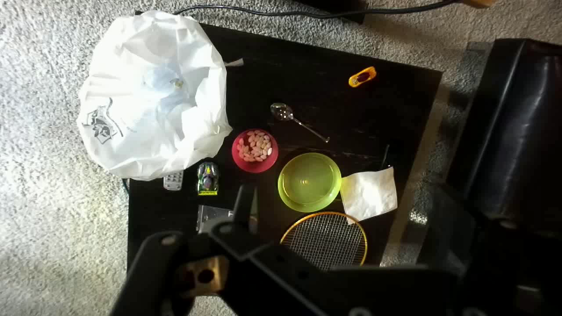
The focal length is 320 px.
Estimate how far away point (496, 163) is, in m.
1.076
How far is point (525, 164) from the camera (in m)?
1.015
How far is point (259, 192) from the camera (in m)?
0.930
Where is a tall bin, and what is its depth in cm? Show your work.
Location: (153, 96)
Edge pixels: (80, 102), (225, 88)
Apparent size = sqrt((225 - 80)^2 + (102 - 88)^2) = 146 px
Actual size: about 25.6 cm
Depth = focal length * actual size / apparent size = 320 * 25.6 / 146 = 56.1 cm
